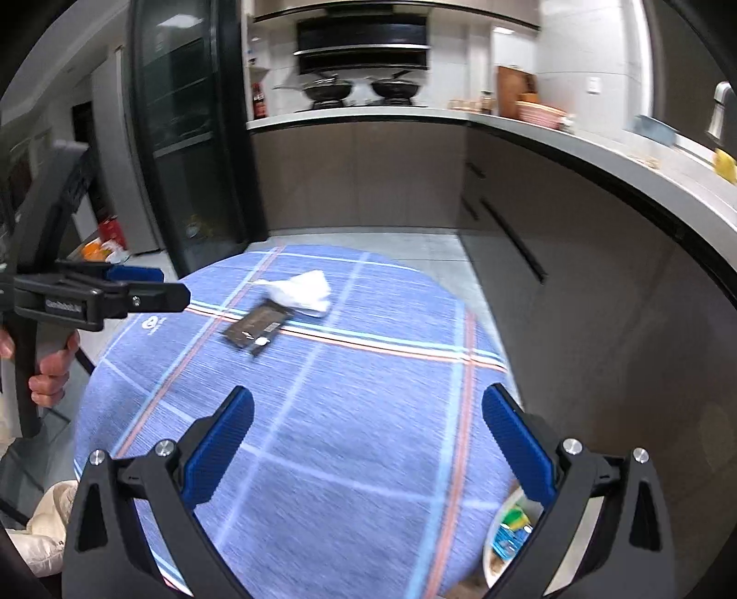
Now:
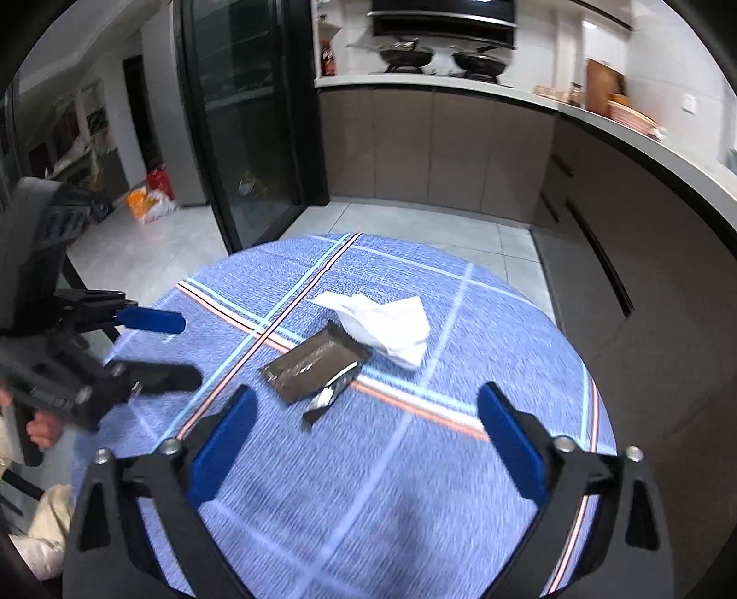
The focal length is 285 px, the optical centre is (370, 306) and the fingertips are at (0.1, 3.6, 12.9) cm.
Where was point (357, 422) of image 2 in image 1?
[285, 352]
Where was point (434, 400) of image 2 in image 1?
[338, 333]
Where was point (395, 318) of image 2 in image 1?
[303, 283]
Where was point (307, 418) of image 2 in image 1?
[252, 355]
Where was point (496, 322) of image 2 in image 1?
[382, 283]
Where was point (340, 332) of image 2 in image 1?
[273, 304]
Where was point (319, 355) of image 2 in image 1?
[259, 319]
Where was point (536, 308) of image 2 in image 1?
[417, 272]
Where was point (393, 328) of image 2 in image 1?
[302, 289]
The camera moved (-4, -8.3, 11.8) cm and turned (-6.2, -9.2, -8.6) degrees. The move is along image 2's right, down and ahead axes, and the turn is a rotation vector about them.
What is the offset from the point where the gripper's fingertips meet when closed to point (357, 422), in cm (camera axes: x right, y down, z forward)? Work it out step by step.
In image 1: (285, 352)
Lens distortion: small
With the camera's turn undone = (285, 352) rotated by (6.2, 9.2, 8.6) degrees = (330, 311)
Parallax in y = 311 − 422 = -111 px
Pixels from centre = 311 − 306 = 5 px
Depth = (focal length × move down − pixels from centre × move ahead) / parallax = (285 × (-8.3) − 5 × 11.8) / (-111) = (-2365.5 − 59) / (-111) = -2424.5 / (-111) = 21.8 cm
Right of the camera ≈ -1.1 cm
Down from the camera ≈ 9.5 cm
Offset = (right, down, depth) − fingertips = (-1.1, 9.5, 21.8) − (0.1, 3.6, 12.9) = (-1.2, 5.9, 8.9) cm
Is that point where the fingertips would close? no
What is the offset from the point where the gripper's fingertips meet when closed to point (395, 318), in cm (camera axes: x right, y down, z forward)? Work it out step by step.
In image 1: (303, 283)
Lens distortion: small
With the camera's turn undone = (303, 283) rotated by (6.2, 9.2, 8.6) degrees = (356, 246)
Parallax in y = 246 − 318 = -72 px
Pixels from centre = 246 − 306 = -60 px
Depth = (focal length × move down − pixels from centre × move ahead) / parallax = (285 × (-8.3) − (-60) × 11.8) / (-72) = (-2365.5 − (-708)) / (-72) = -1657.5 / (-72) = 23.0 cm
Right of the camera = (x − centre x) × depth / focal length = (395 − 370) × 23.0 / 285 = 2.0 cm
Down from the camera = (y − centre y) × depth / focal length = (318 − 306) × 23.0 / 285 = 1.0 cm
Offset = (right, down, depth) − fingertips = (2.0, 1.0, 23.0) − (0.1, 3.6, 12.9) = (1.9, -2.6, 10.1) cm
Is that point where the fingertips would close? no
